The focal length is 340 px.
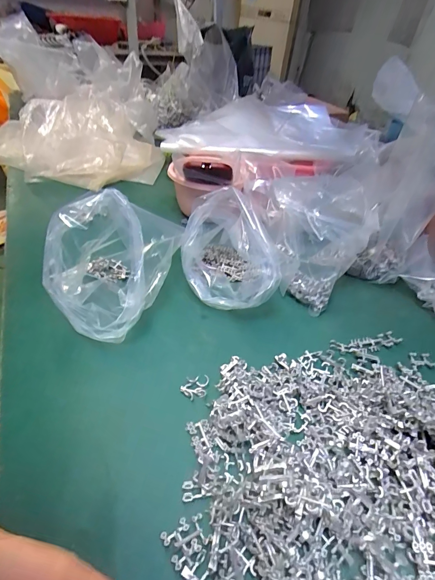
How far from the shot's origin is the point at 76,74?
46.15 inches

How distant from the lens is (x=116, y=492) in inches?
11.41

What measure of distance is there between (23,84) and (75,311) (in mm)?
1078

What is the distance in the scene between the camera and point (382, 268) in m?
0.54

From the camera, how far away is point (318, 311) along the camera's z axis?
0.48 meters

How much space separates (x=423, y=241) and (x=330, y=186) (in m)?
0.17

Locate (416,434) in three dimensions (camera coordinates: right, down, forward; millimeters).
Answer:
(189, 138, 325)

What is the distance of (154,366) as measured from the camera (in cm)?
39.1

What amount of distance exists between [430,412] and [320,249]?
0.33 meters

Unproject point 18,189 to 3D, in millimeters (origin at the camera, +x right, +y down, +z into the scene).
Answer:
(-420, -211, 720)

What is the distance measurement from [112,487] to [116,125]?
88.3 cm

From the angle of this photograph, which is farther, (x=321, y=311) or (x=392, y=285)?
(x=392, y=285)

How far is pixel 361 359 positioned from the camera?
1.362 ft

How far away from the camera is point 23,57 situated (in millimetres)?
1089

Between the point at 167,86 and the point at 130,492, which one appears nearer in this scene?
the point at 130,492

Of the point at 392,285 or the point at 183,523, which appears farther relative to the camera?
the point at 392,285

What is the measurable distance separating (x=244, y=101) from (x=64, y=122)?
1.461 ft

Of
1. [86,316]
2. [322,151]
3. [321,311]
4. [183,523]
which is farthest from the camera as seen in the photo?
[322,151]

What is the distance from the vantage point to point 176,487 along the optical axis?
29.4cm

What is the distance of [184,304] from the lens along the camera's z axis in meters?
0.48

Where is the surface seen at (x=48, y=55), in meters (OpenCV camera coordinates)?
(-0.564, -0.784, 1.141)

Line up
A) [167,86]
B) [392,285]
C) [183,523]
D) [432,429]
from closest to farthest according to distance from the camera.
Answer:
[183,523], [432,429], [392,285], [167,86]

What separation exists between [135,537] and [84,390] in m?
0.15
